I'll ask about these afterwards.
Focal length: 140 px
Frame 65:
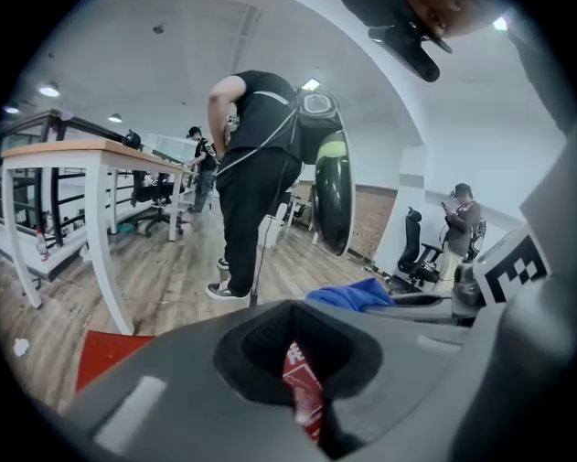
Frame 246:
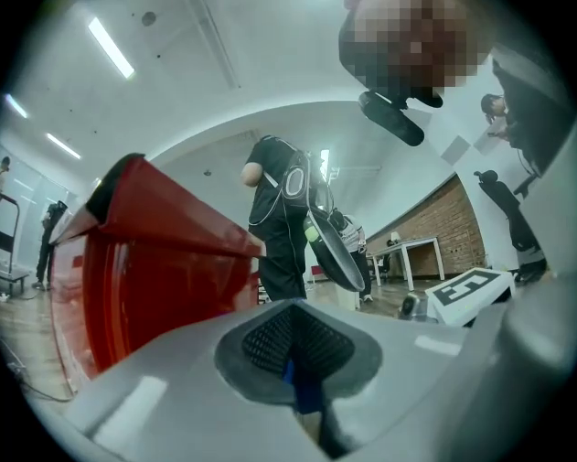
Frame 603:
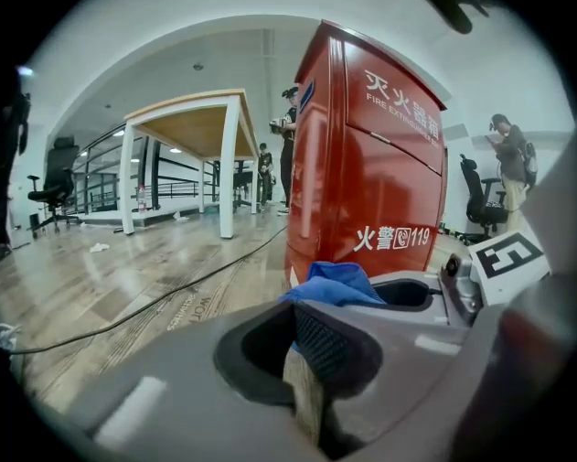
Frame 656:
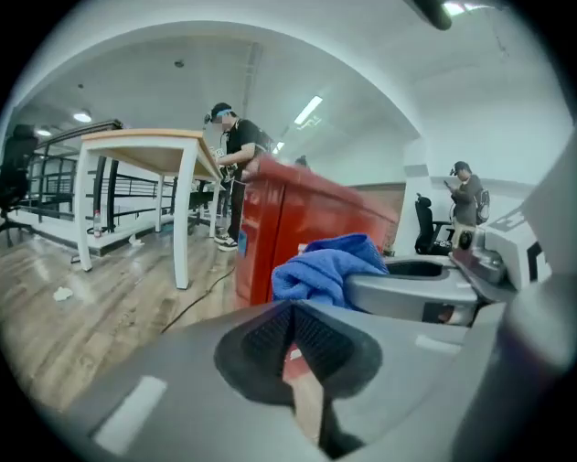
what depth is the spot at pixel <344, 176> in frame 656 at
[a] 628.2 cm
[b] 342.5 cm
[b] 342.5 cm
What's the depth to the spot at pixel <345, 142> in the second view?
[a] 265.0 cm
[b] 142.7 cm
[a] 265.0 cm
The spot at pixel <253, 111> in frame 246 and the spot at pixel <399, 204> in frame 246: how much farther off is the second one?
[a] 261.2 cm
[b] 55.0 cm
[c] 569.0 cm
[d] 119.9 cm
[d] 119.9 cm
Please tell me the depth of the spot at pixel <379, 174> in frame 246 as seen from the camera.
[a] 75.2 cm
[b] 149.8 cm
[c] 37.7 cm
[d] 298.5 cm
[d] 298.5 cm
